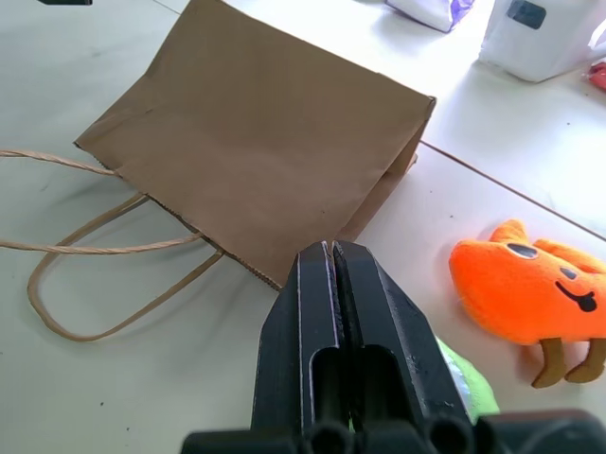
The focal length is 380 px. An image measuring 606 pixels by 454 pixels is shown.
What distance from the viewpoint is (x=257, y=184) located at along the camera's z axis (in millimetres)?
210

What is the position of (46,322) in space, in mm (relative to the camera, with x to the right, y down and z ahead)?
(-129, 50, 192)

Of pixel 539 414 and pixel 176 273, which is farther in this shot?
pixel 176 273

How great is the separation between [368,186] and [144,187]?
136 mm

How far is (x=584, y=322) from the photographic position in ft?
0.568

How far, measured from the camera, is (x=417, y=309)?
7.0 centimetres

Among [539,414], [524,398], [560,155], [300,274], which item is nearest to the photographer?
[539,414]

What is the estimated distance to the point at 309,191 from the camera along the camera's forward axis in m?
0.195

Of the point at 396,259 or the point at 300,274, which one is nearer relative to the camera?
the point at 300,274

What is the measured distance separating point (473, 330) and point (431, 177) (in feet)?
0.395

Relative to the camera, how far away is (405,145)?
0.214 metres

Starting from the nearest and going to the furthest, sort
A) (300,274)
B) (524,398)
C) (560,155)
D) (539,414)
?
(539,414), (300,274), (524,398), (560,155)

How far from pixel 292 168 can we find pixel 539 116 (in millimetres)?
275

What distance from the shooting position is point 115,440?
16.6 cm

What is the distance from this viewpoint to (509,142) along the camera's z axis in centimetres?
31.9

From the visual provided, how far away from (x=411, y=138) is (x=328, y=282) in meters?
0.168

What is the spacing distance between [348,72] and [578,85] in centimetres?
31.0

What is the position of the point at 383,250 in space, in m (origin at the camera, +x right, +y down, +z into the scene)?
(0.056, 0.015, 0.236)

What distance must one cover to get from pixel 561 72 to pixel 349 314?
0.428m

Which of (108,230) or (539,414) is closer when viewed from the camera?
(539,414)

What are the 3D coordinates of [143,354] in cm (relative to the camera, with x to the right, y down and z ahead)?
(-7.7, 6.5, 18.7)

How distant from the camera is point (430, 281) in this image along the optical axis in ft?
0.742

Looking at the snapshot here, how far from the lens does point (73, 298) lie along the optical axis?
200mm
